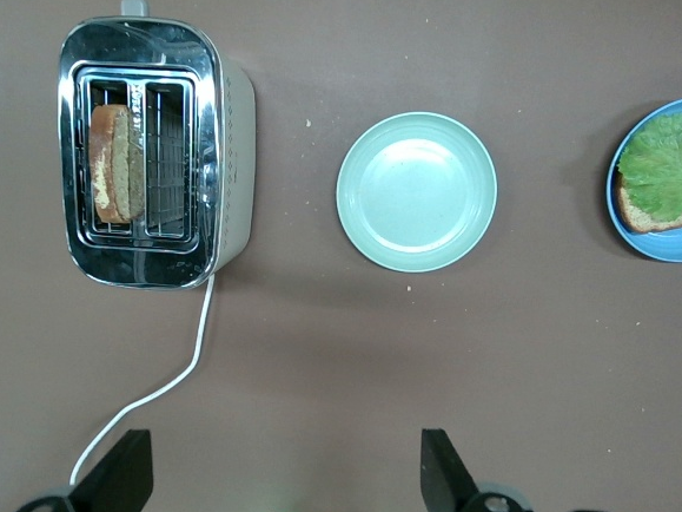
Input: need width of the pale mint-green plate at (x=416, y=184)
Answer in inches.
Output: 8
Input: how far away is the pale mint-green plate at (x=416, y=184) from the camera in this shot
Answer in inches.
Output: 23
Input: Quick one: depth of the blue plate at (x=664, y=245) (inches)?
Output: 23
